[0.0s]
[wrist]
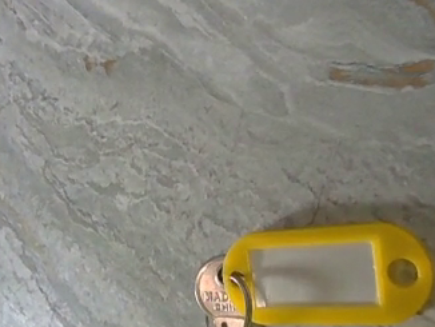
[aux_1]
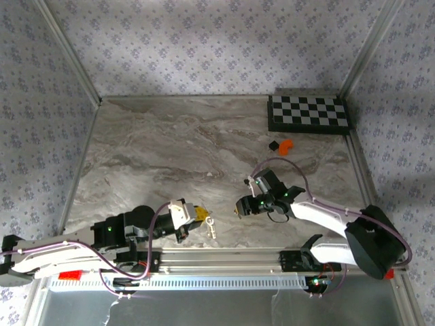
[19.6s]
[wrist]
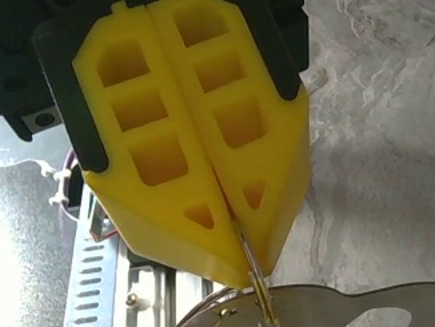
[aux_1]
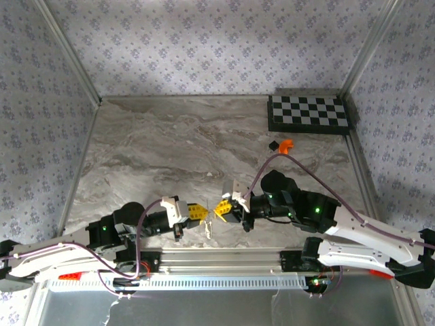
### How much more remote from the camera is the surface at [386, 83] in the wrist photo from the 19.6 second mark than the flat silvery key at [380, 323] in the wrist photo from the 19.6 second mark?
Just about 16 centimetres.

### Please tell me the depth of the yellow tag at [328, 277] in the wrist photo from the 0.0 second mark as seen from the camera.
12 centimetres.

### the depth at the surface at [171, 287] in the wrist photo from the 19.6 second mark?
It's roughly 42 centimetres from the lens.

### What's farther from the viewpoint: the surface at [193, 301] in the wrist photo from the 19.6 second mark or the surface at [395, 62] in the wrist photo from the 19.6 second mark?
The surface at [395, 62] in the wrist photo from the 19.6 second mark, I'd say.

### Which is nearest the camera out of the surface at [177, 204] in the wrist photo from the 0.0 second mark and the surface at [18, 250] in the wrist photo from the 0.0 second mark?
That would be the surface at [177, 204] in the wrist photo from the 0.0 second mark.

